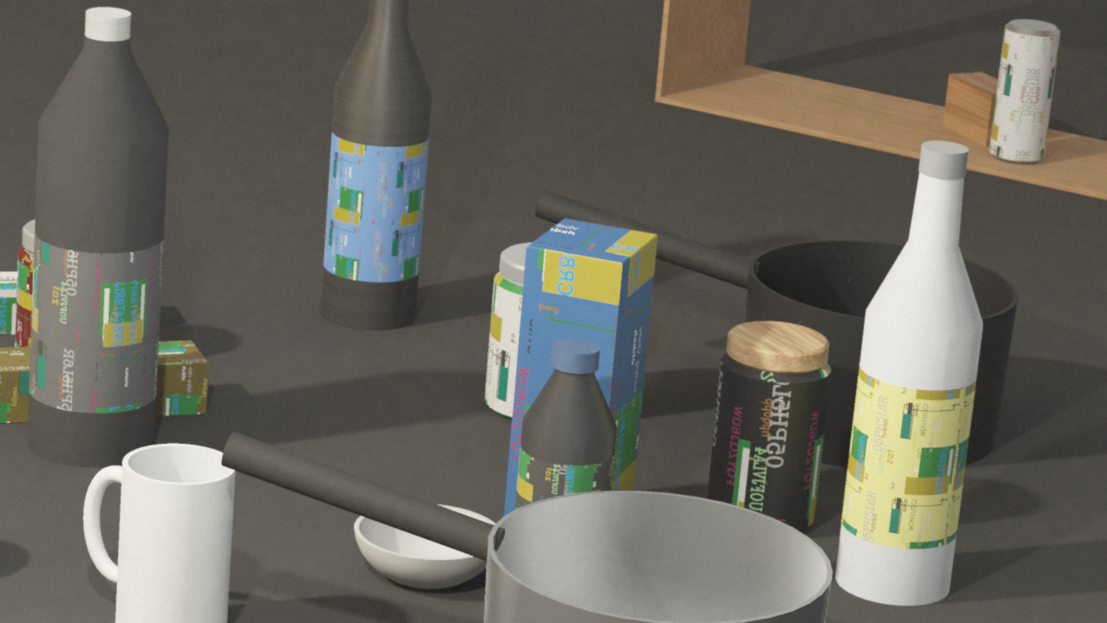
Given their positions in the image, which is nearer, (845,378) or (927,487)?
(927,487)

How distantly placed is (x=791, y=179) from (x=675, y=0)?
0.30 meters

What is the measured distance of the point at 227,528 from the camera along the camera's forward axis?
6.654 feet

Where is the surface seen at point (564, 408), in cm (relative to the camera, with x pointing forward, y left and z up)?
(210.5, -0.7, -6.1)

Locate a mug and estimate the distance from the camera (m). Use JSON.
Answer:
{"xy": [168, 534], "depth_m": 2.005}

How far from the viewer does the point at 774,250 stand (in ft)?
8.35

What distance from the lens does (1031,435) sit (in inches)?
99.86

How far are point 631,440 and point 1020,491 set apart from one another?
12.75 inches

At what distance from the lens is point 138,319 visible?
7.535 feet

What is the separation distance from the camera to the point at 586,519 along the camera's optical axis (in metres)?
2.03

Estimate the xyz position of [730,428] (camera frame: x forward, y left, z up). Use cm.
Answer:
(227.6, -12.0, -8.0)

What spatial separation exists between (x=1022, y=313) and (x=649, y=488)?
0.58m

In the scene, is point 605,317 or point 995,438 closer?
point 605,317

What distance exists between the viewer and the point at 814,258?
2.58m

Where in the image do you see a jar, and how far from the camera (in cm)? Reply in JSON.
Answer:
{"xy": [771, 420], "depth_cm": 226.0}

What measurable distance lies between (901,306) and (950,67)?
5.050 ft

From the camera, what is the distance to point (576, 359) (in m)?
2.10

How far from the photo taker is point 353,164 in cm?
260.7

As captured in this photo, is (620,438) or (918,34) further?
(918,34)
